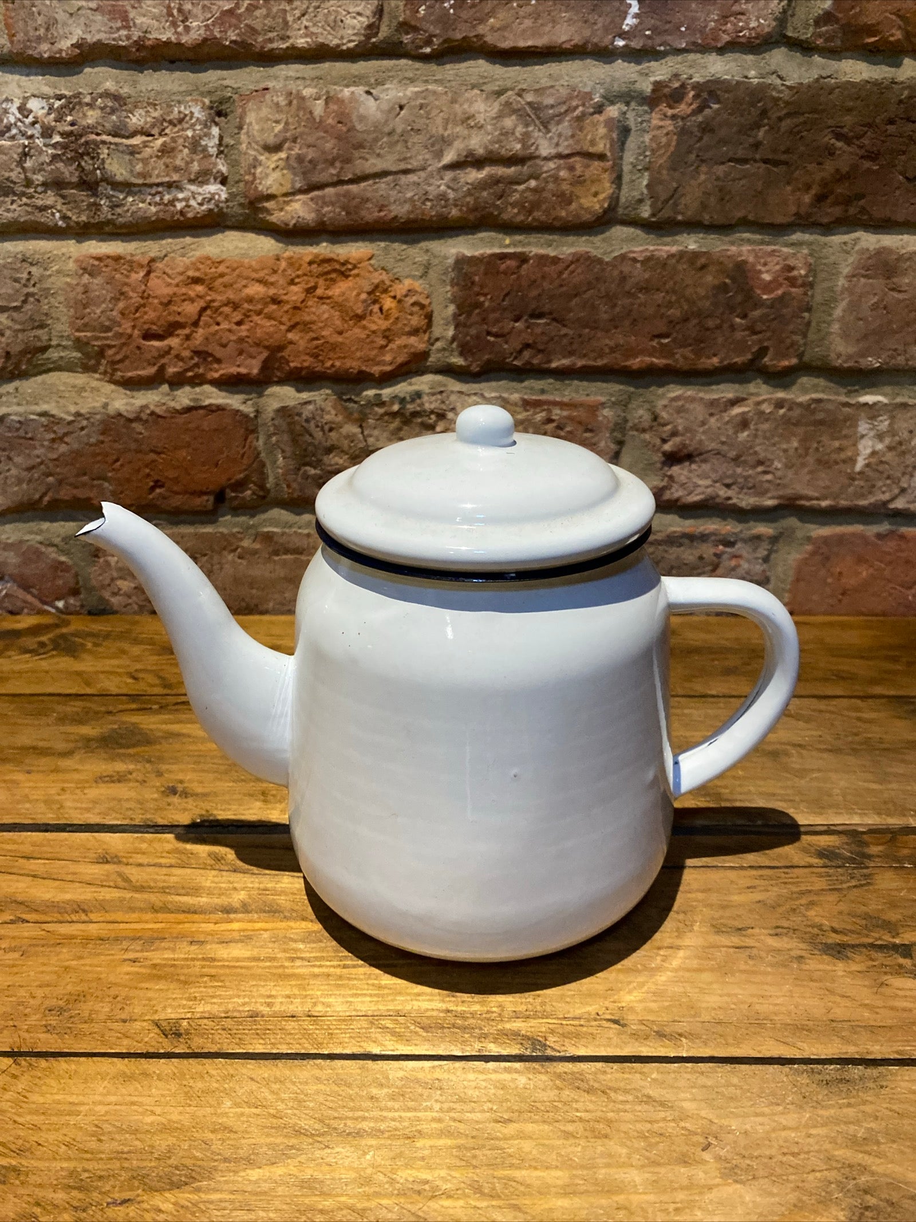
### Depth-wise, the teapot lid at (484, 500) or the weathered brick at (426, 156): which comes first?
Options: the weathered brick | the teapot lid
the teapot lid

### Can you tell me whether point (854, 510) or point (374, 614) is closer to the camera?
Options: point (854, 510) | point (374, 614)
point (374, 614)

### If I'm looking through this camera, how far away is the teapot spout at (208, 648)?
Options: 0.284 m | 0.582 m
0.582 m

### The white enamel teapot at (465, 689) is how far from the camera?
Options: 0.892 m | 0.516 m
0.516 m

### distance the white enamel teapot at (465, 689) and the teapot spout at (208, 648)
Options: 0.124 m | 0.201 m
0.124 m

